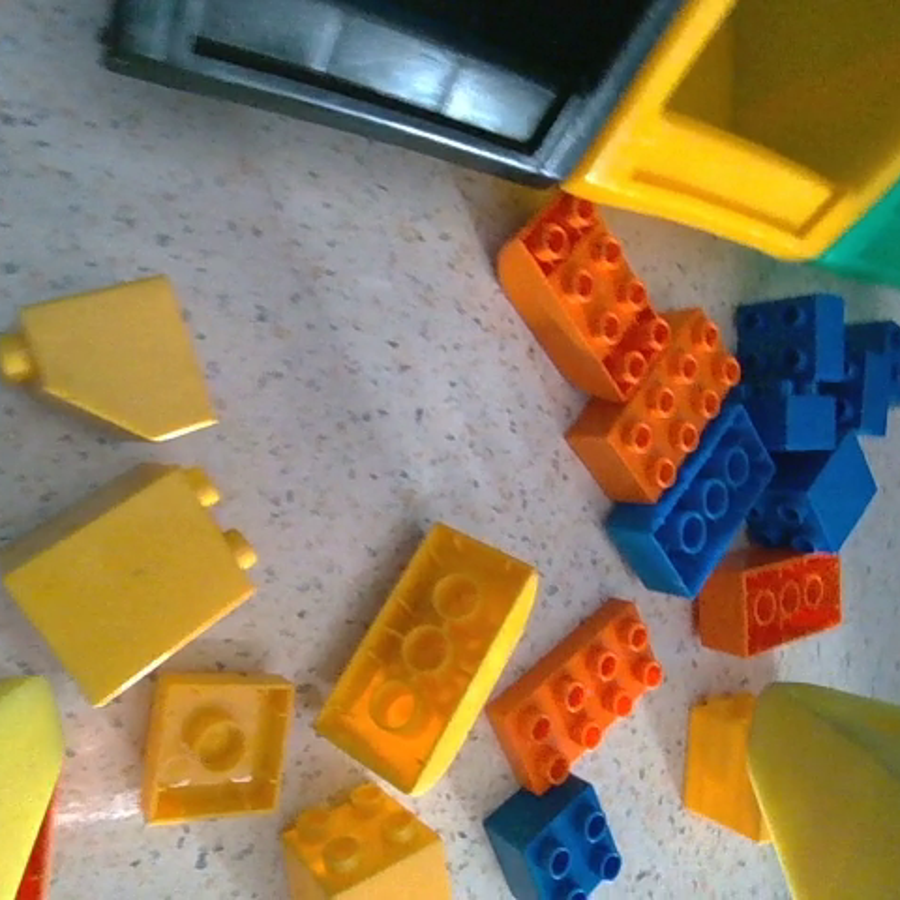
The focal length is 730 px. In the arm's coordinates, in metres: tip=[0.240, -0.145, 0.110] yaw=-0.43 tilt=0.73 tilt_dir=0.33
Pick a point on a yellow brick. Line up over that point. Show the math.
Yellow brick: pixel (364, 848)
Where the gripper would land: (222, 615)
Gap right in the image ≈ 0.041 m
Gap up in the image ≈ -0.065 m
Image right, in the arm's axes = (cos(yaw), sin(yaw)) = (cos(-0.43), sin(-0.43)) = (0.909, -0.417)
Image up, in the arm's axes = (-sin(yaw), cos(yaw)) = (0.417, 0.909)
Move = gap right * image right + gap up * image up = 0.041 * (0.909, -0.417) + (-0.065) * (0.417, 0.909) = (0.010, -0.076) m
Target = tip + move = (0.240, -0.145) + (0.010, -0.076) = (0.250, -0.221) m
Length of the move = sqrt(0.010^2 + (-0.076)^2) = 0.077 m
Lined up before the move (within 0.02 m)? 0.077 >= 0.02, so no
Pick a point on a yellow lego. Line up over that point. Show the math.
Yellow lego: pixel (135, 570)
Where the gripper would land: (222, 615)
Gap right in the image ≈ -0.017 m
Gap up in the image ≈ 0.011 m
Image right, in the arm's axes = (cos(yaw), sin(yaw)) = (cos(-0.43), sin(-0.43)) = (0.909, -0.417)
Image up, in the arm's axes = (-sin(yaw), cos(yaw)) = (0.417, 0.909)
Move = gap right * image right + gap up * image up = -0.017 * (0.909, -0.417) + 0.011 * (0.417, 0.909) = (-0.011, 0.017) m
Target = tip + move = (0.240, -0.145) + (-0.011, 0.017) = (0.229, -0.128) m
Length of the move = sqrt((-0.011)^2 + 0.017^2) = 0.02025 m
Lined up before the move (within 0.02 m)? 0.02025 >= 0.02, so no
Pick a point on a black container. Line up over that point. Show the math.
Black container: pixel (494, 85)
Where the gripper would land: (222, 615)
Gap right in the image ≈ 0.064 m
Gap up in the image ≈ 0.123 m
Image right, in the arm's axes = (cos(yaw), sin(yaw)) = (cos(-0.43), sin(-0.43)) = (0.909, -0.417)
Image up, in the arm's axes = (-sin(yaw), cos(yaw)) = (0.417, 0.909)
Move = gap right * image right + gap up * image up = 0.064 * (0.909, -0.417) + 0.123 * (0.417, 0.909) = (0.109, 0.085) m
Target = tip + move = (0.240, -0.145) + (0.109, 0.085) = (0.349, -0.060) m
Length of the move = sqrt(0.109^2 + 0.085^2) = 0.138 m
Lined up before the move (within 0.02 m)? 0.138 >= 0.02, so no
